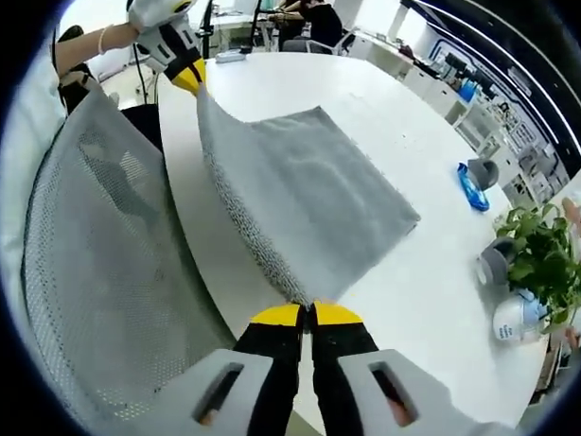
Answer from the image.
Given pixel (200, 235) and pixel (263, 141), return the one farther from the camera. Pixel (263, 141).
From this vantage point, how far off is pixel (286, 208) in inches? About 11.4 in.
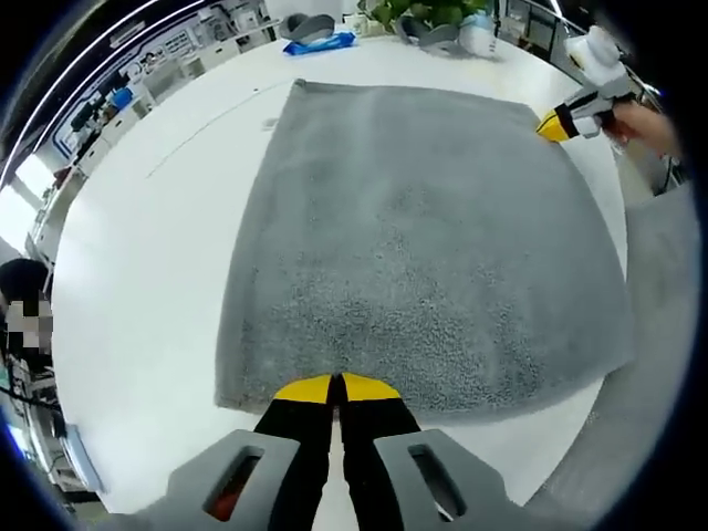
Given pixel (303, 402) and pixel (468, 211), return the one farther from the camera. Pixel (468, 211).
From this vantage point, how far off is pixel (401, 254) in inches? About 5.1 in.
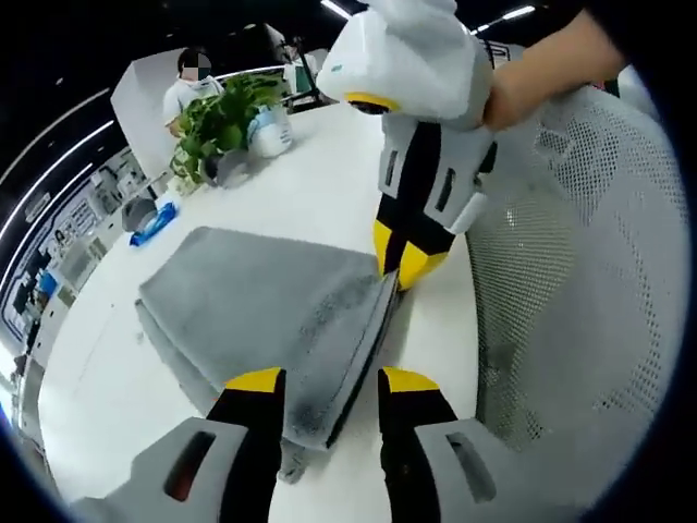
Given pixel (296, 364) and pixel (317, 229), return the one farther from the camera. Pixel (317, 229).
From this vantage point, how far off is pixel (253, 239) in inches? About 10.7 in.
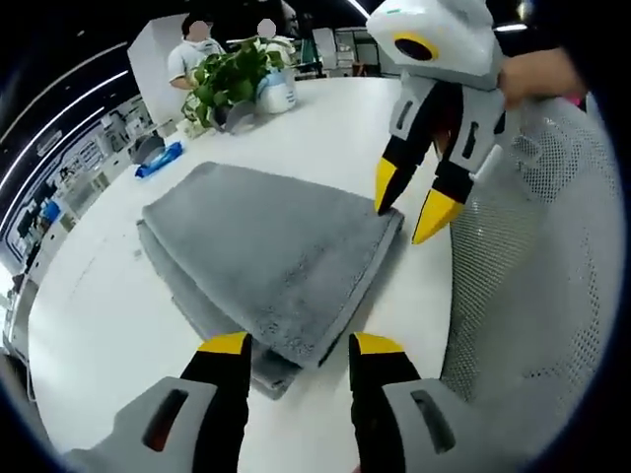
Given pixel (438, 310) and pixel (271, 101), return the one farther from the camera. Pixel (271, 101).
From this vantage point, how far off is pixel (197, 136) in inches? About 23.9 in.
